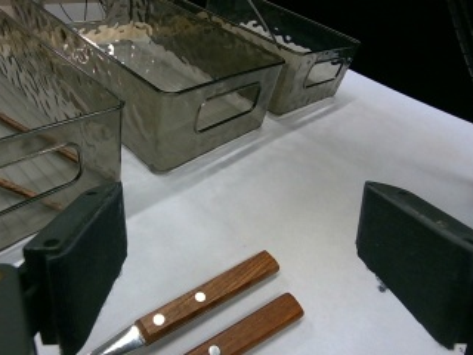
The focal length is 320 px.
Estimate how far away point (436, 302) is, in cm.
7.1
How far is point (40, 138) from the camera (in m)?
0.165
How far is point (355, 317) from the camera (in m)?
0.203
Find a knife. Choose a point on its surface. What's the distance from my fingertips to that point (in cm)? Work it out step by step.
Where the fingertips would meet: at (246, 195), depth ≈ 11.2 cm
Knife: at (237, 278), depth ≈ 19.7 cm
Ahead = object depth - fingertip depth = 19.7 - 11.2 = 8.5 cm
Right of the fingertips ≈ 0.3 cm
Down from the fingertips ≈ 5.6 cm
Straight-line distance = sqrt(ahead^2 + right^2 + down^2) = sqrt(8.5^2 + 0.3^2 + 5.6^2) = 10.2 cm
